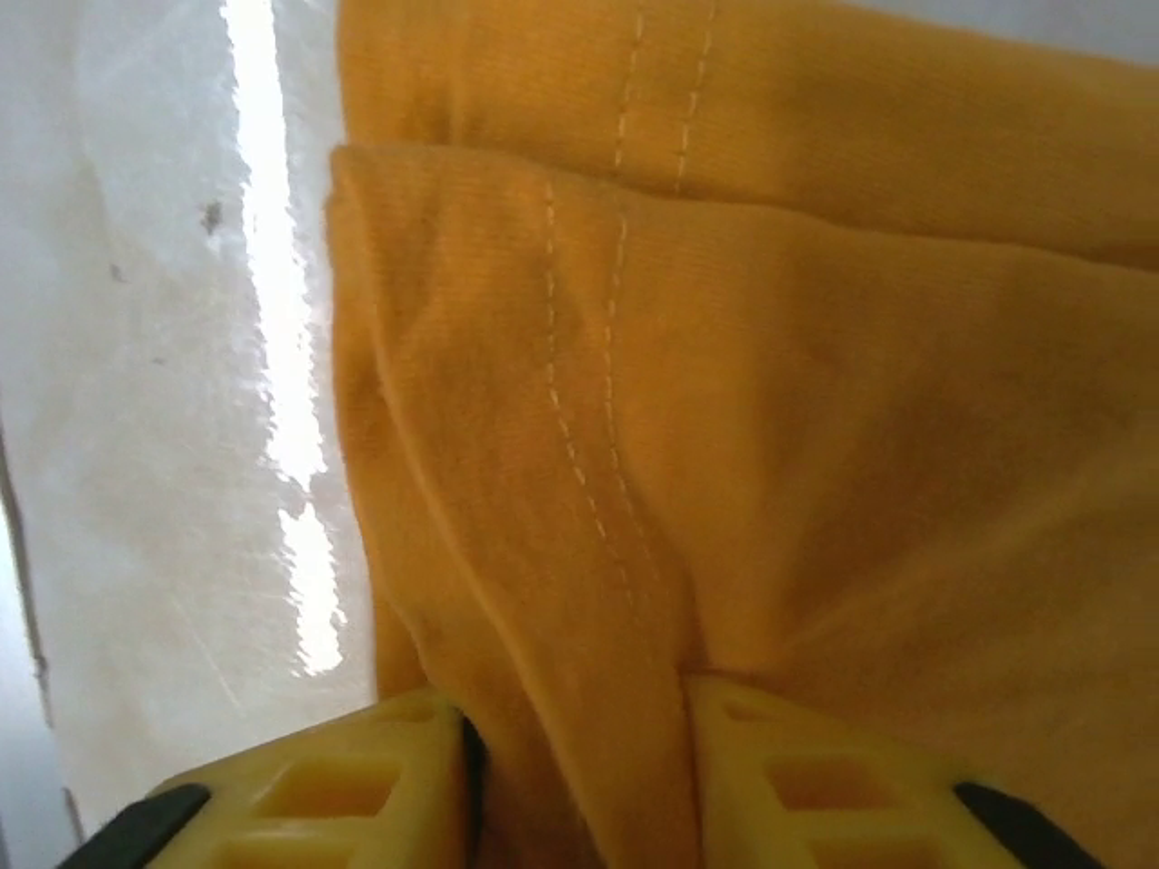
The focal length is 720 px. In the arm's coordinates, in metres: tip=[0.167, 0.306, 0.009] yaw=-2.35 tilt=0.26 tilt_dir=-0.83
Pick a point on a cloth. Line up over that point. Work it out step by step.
Cloth: at (747, 308)
Going straight down, the gripper lands at: (584, 711)
Offset right in the image ~ 0.017 m
Offset up in the image ~ 0.052 m
Image right, in the arm's axes = (cos(yaw), sin(yaw)) = (cos(-2.35), sin(-2.35)) = (-0.703, -0.711)
Image up, in the arm's axes = (-sin(yaw), cos(yaw)) = (0.711, -0.703)
Move = offset right * image right + offset up * image up = 0.017 * (-0.703, -0.711) + 0.052 * (0.711, -0.703) = (0.025, -0.049) m
Target = tip + move = (0.167, 0.306) + (0.025, -0.049) = (0.192, 0.257) m
Length of the move = sqrt(0.025**2 + (-0.049)**2) = 0.055 m
Lined up already (within 0.02 m)? 0.055 >= 0.02, so no
